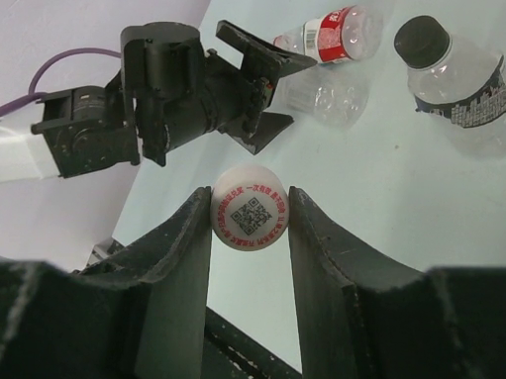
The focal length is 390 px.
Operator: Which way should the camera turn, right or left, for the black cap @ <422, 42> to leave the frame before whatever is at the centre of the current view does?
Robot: left
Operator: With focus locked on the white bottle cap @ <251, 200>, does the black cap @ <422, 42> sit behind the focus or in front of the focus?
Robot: behind the focus
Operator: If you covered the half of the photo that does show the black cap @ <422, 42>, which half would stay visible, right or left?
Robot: left
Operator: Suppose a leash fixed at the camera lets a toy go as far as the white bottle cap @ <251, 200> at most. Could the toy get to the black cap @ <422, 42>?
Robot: no
